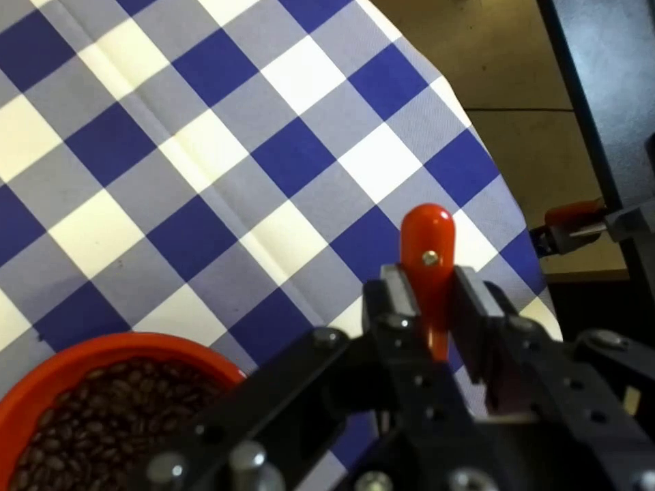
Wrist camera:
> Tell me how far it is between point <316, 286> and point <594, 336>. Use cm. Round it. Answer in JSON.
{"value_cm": 23}
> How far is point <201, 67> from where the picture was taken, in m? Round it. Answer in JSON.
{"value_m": 0.34}
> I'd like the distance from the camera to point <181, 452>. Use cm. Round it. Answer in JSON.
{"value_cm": 9}
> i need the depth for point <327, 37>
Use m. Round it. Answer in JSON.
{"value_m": 0.36}
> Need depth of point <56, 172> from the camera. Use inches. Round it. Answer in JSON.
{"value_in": 13}
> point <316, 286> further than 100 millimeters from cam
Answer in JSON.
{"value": true}
